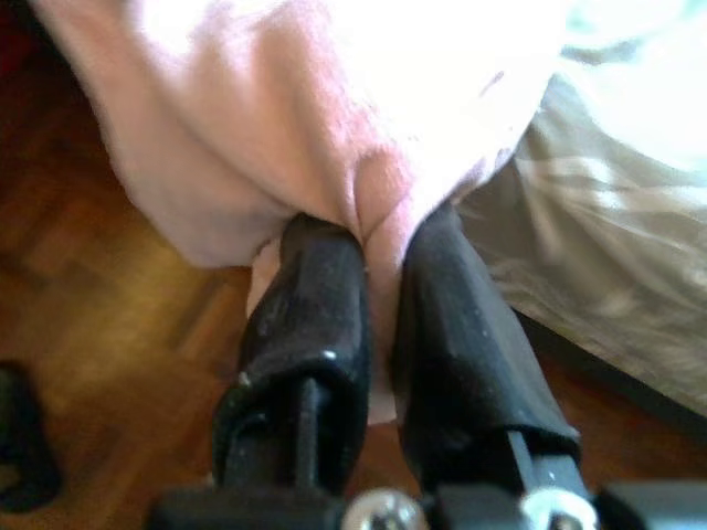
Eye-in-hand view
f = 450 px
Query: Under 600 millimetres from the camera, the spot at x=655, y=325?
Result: yes
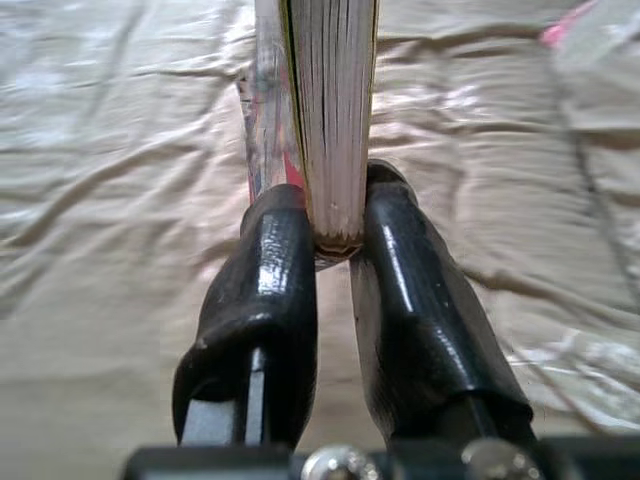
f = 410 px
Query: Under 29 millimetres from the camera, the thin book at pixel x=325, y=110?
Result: no
